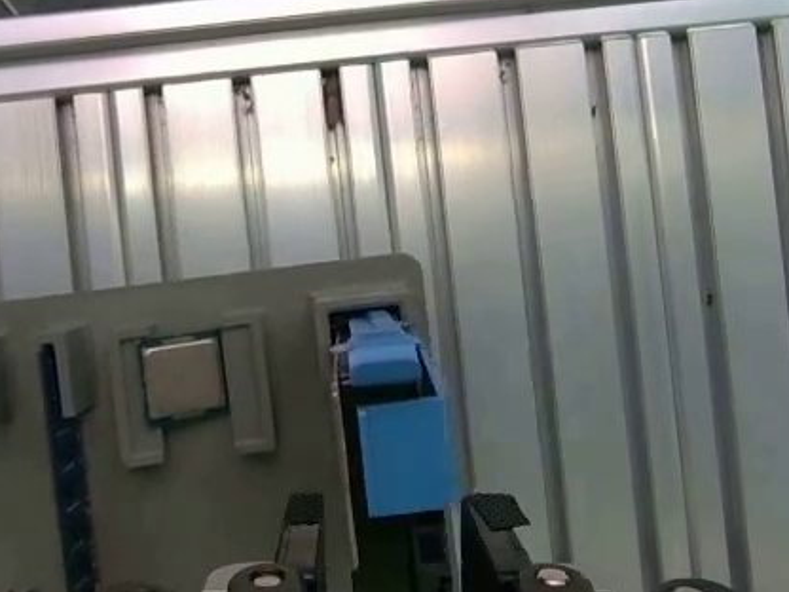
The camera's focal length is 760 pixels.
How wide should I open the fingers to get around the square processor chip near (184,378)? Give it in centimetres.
The square processor chip near (184,378): about 3.2 centimetres.

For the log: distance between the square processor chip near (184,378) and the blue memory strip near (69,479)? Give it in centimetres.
I'd say 6.1 centimetres.

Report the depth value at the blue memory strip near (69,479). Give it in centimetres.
The blue memory strip near (69,479) sits about 30.7 centimetres away.

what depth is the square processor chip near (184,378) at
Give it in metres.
0.316 metres or so.

